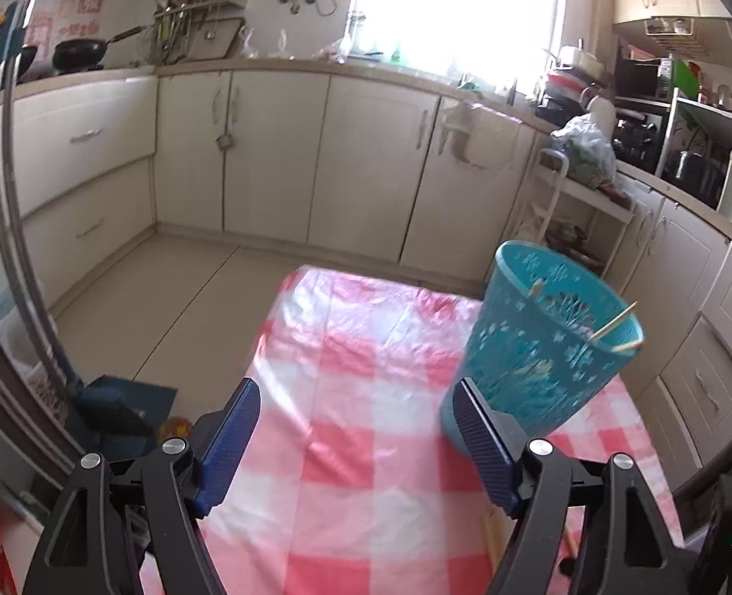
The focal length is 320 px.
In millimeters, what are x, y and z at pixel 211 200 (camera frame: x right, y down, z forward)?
(-626, -399, 1139)

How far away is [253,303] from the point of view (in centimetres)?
101.3

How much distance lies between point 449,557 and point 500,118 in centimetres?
100.2

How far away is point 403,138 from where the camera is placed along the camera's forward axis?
0.97 meters

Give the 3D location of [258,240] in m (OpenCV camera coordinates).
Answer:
(-0.440, -0.238, 1.240)

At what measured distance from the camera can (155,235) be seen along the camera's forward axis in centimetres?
122.1

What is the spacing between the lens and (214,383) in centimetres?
72.9

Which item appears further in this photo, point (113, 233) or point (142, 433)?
point (113, 233)

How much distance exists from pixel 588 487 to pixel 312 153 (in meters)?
1.14

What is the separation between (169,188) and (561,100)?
1.79 meters

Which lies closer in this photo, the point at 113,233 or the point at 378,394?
the point at 378,394

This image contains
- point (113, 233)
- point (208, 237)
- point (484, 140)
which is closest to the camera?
point (484, 140)

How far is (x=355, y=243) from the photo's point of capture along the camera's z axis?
1.22m

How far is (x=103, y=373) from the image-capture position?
62.8cm

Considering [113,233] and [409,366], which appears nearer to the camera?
[409,366]

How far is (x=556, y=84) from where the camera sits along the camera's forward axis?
968mm

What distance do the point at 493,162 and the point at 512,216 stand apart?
0.28 metres

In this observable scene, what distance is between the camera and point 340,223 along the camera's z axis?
3.862 ft

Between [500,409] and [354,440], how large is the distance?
11.7 centimetres

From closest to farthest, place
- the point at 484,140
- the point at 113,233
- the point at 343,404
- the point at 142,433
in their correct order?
the point at 343,404 → the point at 142,433 → the point at 484,140 → the point at 113,233

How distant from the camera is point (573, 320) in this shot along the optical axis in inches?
9.46

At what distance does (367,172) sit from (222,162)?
55.8 cm

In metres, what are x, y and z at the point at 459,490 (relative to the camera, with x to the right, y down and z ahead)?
(0.077, 0.155, 0.213)
